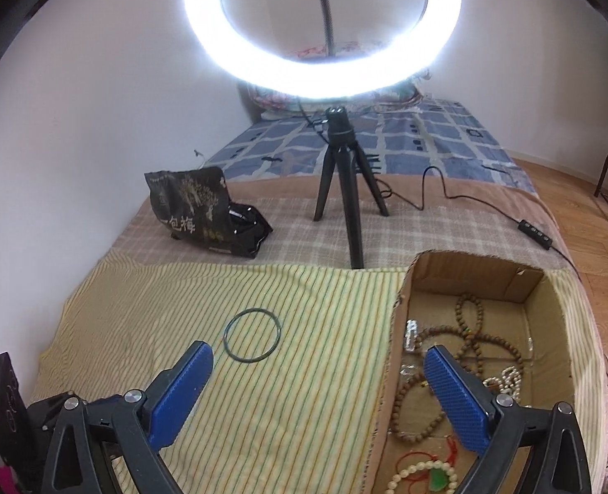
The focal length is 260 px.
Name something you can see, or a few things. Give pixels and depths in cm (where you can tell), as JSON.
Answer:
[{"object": "black tripod", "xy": [349, 188], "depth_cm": 29.2}, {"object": "wooden floor", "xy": [604, 247]}, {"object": "green pendant", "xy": [438, 479]}]

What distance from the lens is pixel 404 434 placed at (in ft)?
0.523

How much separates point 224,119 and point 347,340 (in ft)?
3.209

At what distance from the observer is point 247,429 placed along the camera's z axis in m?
0.197

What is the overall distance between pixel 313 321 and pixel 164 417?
0.225 m

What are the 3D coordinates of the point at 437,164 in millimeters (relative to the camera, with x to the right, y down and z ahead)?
(311, -201, 521)

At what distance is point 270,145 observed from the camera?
30.92 inches

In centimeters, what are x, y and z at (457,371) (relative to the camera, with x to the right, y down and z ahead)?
(5.8, 4.6, 7.5)

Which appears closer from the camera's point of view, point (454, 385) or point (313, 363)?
point (454, 385)

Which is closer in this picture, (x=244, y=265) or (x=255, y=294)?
(x=255, y=294)

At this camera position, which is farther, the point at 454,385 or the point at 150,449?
the point at 454,385

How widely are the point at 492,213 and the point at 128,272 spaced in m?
0.679

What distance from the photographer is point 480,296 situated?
9.32 inches

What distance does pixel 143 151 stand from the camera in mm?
585

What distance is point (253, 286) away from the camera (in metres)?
0.329

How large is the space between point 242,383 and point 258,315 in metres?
0.089

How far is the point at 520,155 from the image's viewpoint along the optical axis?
111.5 centimetres

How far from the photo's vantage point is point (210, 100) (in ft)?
2.642
